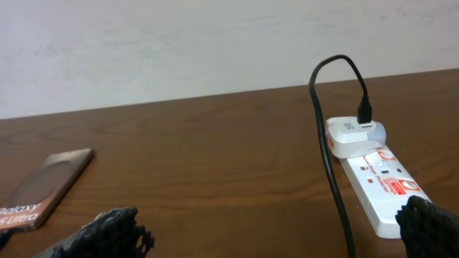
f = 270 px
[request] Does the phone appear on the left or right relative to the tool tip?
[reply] left
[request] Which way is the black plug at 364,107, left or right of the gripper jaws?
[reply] right
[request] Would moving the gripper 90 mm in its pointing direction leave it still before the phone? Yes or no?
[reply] yes
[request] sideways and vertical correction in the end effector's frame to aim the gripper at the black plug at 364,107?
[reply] right 128 mm, down 40 mm
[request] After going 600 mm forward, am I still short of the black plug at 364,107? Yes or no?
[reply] no
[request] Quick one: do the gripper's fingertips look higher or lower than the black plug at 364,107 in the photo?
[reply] lower
